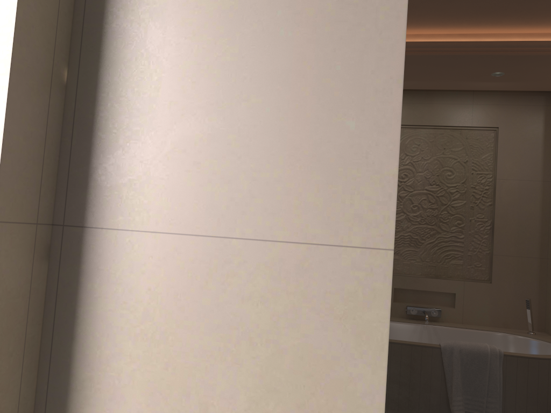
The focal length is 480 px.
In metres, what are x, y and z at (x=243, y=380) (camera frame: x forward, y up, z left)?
(0.62, -0.23, 0.04)

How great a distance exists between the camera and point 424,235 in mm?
4139

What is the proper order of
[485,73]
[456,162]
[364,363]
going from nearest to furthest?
1. [364,363]
2. [485,73]
3. [456,162]

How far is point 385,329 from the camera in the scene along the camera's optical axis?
59 centimetres

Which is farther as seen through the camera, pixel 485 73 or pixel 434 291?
pixel 434 291

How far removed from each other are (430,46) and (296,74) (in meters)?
2.99

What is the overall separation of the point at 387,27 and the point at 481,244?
3.83 metres

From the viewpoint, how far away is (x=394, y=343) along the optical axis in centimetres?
309

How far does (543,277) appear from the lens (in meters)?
3.92

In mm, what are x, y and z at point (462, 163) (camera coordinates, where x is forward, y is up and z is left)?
(4124, 374, -1616)

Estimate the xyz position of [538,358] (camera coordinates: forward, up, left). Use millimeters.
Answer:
(2935, -935, -1620)

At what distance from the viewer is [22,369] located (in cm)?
64

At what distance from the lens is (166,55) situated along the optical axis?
2.21 ft

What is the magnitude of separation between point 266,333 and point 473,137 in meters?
3.98

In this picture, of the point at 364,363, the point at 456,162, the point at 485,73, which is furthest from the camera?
the point at 456,162

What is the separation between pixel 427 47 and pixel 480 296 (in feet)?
6.85

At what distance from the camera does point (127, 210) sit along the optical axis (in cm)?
67

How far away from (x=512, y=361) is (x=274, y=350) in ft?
9.40

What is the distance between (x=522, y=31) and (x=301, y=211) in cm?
327

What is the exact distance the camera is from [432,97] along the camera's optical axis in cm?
418

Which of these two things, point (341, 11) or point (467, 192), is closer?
point (341, 11)

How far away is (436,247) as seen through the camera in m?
4.12

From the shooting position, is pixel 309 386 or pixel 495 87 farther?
pixel 495 87
